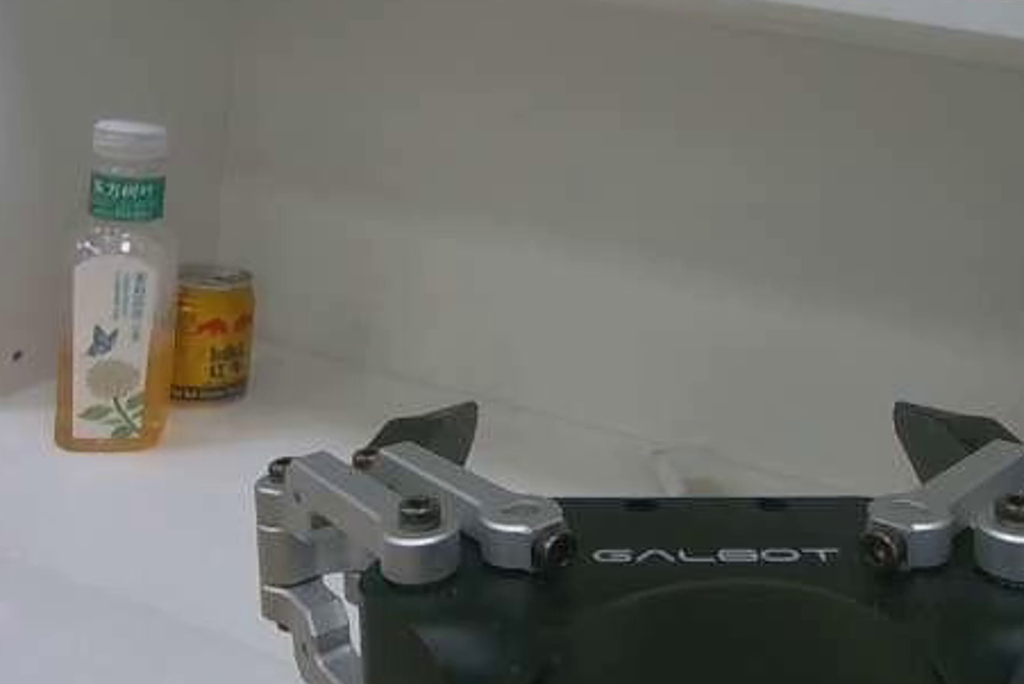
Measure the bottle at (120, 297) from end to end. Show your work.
True size: about 20.4 cm
Opposite edges: (110, 451), (133, 124)
Size in pixels = sqrt((133 - 110)^2 + (451 - 124)^2) = 328 px
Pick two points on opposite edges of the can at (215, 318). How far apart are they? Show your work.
True size: about 9.6 cm
Opposite edges: (211, 400), (218, 266)
Size in pixels = sqrt((218 - 211)^2 + (400 - 266)^2) = 134 px
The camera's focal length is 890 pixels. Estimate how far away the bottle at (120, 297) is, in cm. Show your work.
Distance from the camera = focal length * true size / size in pixels = 890 * 20.4 / 328 = 55.4 cm
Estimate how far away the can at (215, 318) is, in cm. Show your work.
Distance from the camera = focal length * true size / size in pixels = 890 * 9.6 / 134 = 63.8 cm
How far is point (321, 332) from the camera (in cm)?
76.6
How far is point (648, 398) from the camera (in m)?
0.699
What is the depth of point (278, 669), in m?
0.384
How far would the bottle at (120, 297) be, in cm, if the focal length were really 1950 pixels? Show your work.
Distance from the camera = focal length * true size / size in pixels = 1950 * 20.4 / 328 = 121.3 cm
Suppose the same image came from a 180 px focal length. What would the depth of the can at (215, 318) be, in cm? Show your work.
Distance from the camera = focal length * true size / size in pixels = 180 * 9.6 / 134 = 12.9 cm
